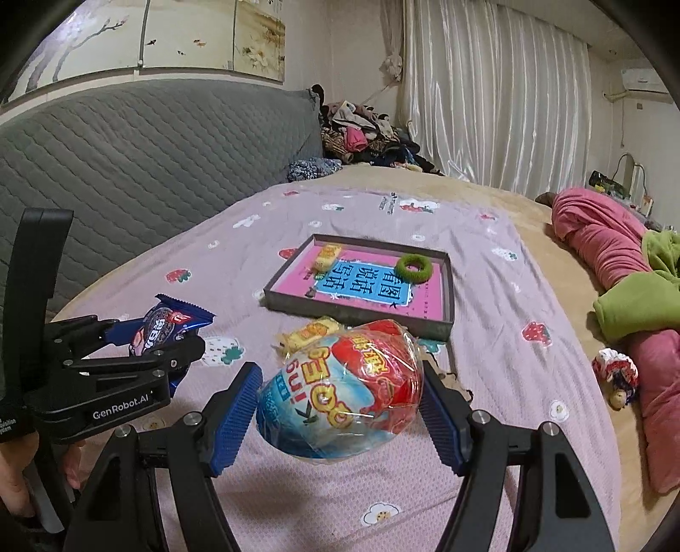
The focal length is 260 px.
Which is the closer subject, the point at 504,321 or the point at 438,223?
the point at 504,321

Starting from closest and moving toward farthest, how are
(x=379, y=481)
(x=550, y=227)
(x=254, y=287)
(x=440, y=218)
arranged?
(x=379, y=481) → (x=254, y=287) → (x=440, y=218) → (x=550, y=227)

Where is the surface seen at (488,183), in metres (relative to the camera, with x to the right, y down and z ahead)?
(1.517, -1.145, 2.125)

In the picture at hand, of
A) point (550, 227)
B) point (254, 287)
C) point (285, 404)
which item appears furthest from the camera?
point (550, 227)

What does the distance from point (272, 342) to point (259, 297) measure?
117 mm

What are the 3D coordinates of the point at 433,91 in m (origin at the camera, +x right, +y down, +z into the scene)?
(0.907, -1.951, 1.777)

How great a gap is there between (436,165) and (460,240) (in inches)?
78.85

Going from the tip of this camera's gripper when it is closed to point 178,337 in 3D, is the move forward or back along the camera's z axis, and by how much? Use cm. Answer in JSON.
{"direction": "forward", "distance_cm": 3.2}

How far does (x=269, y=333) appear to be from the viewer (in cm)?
37.5

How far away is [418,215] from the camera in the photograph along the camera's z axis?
29.54 inches

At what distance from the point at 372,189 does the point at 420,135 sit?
5.611 ft

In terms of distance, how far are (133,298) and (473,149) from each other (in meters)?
2.73

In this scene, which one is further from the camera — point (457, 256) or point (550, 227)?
point (550, 227)

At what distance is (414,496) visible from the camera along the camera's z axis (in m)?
0.18

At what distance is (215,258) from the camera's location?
1.791 feet

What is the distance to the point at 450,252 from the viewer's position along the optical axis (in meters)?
0.56

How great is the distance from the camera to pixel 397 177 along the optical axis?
131.7cm

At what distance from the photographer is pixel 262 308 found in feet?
1.39

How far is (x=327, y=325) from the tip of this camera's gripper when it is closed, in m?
0.23

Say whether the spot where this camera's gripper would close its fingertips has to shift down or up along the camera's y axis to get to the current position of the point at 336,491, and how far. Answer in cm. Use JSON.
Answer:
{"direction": "down", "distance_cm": 13.8}

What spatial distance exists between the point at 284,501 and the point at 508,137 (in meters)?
2.97

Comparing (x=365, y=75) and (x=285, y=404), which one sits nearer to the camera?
(x=285, y=404)

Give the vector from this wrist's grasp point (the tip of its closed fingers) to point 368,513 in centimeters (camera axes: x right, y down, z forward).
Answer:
(2.6, 15.5, 4.1)

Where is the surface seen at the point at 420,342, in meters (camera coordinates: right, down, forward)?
(0.120, 0.066, 0.360)

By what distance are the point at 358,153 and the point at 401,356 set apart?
1.92m

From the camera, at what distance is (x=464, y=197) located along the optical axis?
1040 mm

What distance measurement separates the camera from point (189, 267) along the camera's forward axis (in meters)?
0.51
